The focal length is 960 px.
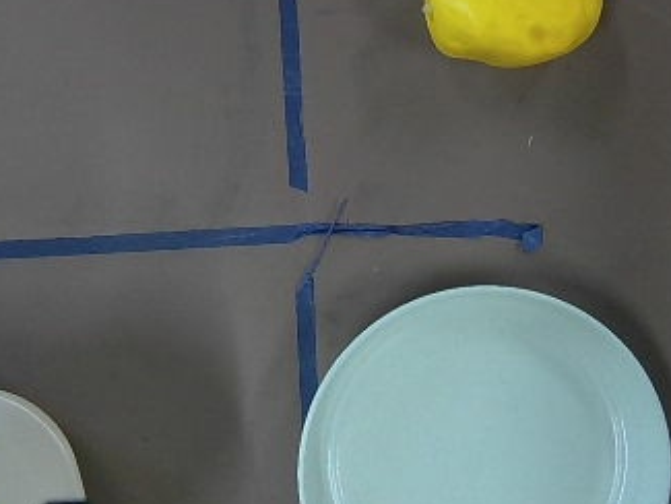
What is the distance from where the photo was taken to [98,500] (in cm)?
51.0

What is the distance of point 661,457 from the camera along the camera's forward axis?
0.50 m

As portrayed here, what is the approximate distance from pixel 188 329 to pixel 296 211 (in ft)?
0.27

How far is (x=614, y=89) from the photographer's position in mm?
496

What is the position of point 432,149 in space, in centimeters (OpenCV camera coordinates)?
(5.0, -5.3, 49.6)

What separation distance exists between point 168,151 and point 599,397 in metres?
0.26

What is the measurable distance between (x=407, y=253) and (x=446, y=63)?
0.329 ft

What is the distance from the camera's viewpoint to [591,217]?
0.50m

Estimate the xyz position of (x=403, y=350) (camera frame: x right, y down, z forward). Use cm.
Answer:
(3.5, 5.0, 49.7)

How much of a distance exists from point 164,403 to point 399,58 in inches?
8.52

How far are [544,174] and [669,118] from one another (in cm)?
7.1

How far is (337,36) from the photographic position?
486 millimetres

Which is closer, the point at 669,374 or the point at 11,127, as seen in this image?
the point at 11,127

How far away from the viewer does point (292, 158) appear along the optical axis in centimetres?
49.3

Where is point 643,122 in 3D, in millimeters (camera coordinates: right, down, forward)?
(159, -67, 498)

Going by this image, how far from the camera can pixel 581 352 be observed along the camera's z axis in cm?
49.9

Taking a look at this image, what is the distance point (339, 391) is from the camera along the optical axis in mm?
497

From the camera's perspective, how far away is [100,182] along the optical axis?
1.607ft

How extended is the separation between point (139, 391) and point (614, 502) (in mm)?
251
